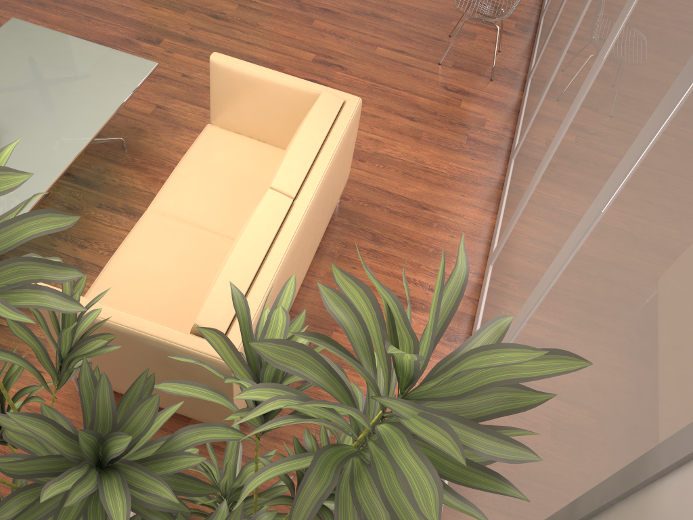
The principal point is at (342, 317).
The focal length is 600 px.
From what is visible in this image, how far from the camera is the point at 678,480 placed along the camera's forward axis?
0.97 meters

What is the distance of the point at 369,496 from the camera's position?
4.10 feet

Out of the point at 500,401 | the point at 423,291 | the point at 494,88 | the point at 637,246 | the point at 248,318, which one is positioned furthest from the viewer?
the point at 494,88

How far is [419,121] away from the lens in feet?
14.6

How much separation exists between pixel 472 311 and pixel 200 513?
2.00m

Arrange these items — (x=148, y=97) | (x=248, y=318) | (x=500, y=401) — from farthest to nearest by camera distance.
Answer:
1. (x=148, y=97)
2. (x=248, y=318)
3. (x=500, y=401)

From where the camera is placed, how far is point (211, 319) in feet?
7.47

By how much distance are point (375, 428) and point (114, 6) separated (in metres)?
4.79

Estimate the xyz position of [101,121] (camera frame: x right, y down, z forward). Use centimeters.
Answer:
(-128, -104, 318)

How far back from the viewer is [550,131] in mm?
3106

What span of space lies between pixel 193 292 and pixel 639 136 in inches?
77.3

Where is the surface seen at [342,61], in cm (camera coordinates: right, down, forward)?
(0, -203, 473)

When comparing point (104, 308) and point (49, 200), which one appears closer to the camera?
point (104, 308)

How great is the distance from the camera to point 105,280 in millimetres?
2790

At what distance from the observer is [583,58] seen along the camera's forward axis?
2.89 metres

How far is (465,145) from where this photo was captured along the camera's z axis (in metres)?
4.36

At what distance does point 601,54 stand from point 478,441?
2103 mm

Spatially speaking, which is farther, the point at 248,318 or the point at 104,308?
the point at 104,308

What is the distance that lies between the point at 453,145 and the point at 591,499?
3519 millimetres

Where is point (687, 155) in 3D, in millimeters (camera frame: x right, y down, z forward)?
(774, -365, 1340)

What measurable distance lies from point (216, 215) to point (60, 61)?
1.36m

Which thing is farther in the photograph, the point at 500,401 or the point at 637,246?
the point at 637,246

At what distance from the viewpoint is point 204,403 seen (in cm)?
255
